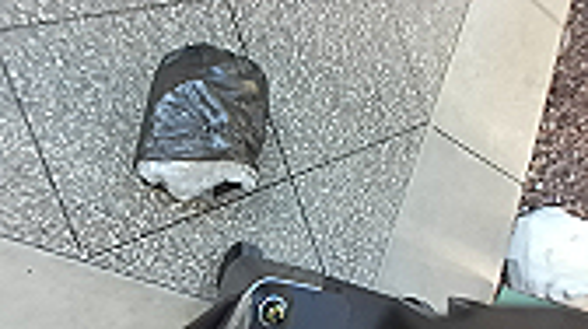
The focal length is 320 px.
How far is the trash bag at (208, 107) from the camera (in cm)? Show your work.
True size: about 35.4 cm
Edge pixels: (190, 196), (220, 49)
Size in the image = sqrt((220 - 190)^2 + (196 - 49)^2) = 150 px
Distance from the camera = focal length * true size / size in the image = 320 * 35.4 / 150 = 75.5 cm
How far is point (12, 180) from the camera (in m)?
0.712
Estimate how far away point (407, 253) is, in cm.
109.2
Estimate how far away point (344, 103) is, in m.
1.035
